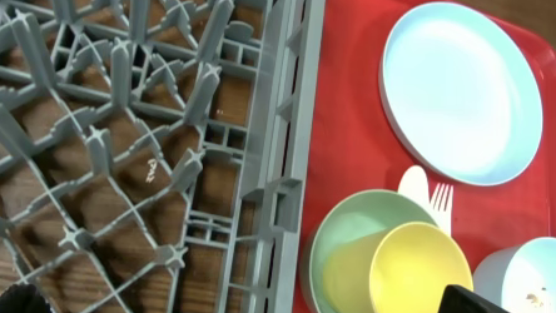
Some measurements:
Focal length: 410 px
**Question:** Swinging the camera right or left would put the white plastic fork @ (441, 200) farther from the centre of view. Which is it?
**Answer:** Left

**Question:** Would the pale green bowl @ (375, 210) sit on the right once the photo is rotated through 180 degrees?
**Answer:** No

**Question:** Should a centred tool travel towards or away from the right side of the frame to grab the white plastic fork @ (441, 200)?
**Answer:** Towards

